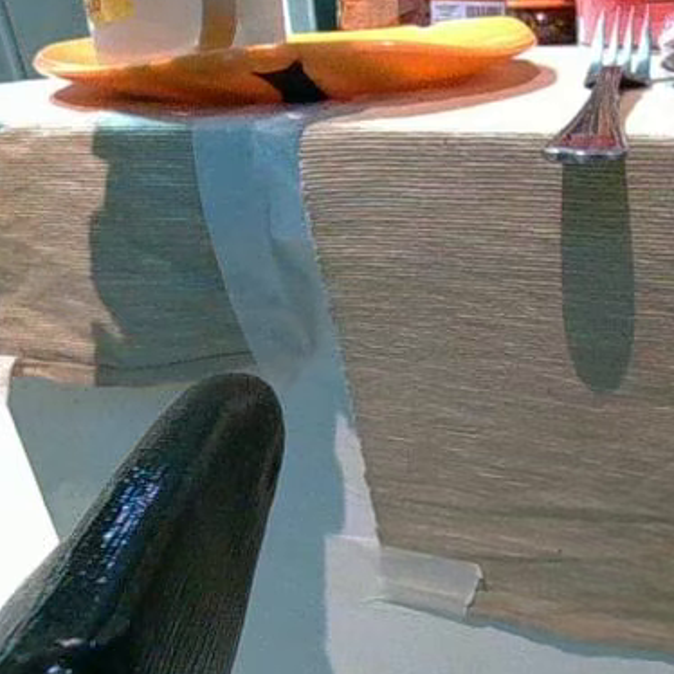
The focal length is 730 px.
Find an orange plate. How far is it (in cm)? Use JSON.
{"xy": [345, 65], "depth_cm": 25.3}
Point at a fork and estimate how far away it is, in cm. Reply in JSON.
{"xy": [593, 137], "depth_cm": 18.4}
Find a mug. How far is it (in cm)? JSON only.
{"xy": [152, 8], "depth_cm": 28.1}
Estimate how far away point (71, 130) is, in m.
0.256
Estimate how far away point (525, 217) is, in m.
0.218
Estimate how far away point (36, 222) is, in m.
0.272
